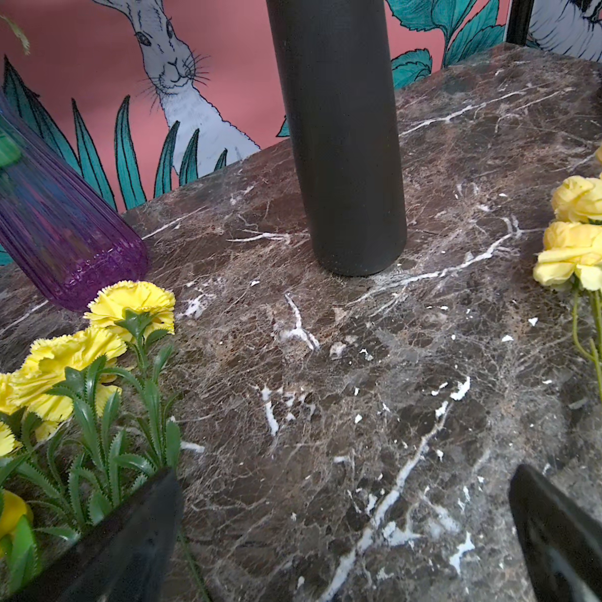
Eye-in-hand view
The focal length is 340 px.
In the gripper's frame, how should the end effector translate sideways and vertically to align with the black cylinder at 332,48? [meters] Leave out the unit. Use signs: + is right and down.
(-0.01, -0.12)
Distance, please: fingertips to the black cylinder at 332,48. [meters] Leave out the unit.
0.22
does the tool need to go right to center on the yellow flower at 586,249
yes
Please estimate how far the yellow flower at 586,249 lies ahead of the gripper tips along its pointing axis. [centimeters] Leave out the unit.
17
